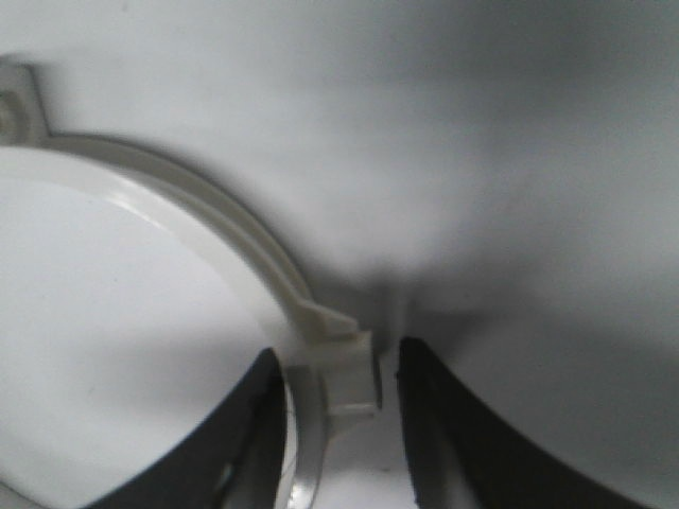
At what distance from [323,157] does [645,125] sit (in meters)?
0.065

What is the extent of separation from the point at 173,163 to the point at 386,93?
0.160ft

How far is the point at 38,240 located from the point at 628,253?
0.132m

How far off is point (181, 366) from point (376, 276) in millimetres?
53

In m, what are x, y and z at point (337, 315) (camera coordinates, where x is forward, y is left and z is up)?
(0.109, 0.000, -0.015)

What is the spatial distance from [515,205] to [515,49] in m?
0.031

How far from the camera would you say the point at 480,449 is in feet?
0.238

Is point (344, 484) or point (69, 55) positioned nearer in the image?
point (69, 55)

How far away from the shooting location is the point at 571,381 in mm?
121

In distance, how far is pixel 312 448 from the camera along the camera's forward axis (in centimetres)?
10.7

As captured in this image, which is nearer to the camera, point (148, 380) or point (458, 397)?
point (458, 397)

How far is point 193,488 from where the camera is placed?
6.5 cm

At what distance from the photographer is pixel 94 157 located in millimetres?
106

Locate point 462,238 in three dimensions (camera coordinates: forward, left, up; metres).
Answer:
(0.115, -0.028, 0.001)

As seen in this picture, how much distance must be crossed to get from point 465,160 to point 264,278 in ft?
0.158

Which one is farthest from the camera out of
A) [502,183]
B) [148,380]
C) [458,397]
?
[148,380]

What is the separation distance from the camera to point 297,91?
110 mm

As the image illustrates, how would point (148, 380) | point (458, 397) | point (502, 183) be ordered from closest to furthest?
point (458, 397) → point (502, 183) → point (148, 380)

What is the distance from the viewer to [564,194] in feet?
0.358

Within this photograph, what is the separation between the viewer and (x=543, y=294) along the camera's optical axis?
0.116 meters

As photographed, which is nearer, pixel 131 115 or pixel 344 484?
pixel 131 115

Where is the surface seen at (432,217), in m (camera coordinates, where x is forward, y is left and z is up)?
(0.114, -0.021, 0.005)

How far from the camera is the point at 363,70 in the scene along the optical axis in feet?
0.352
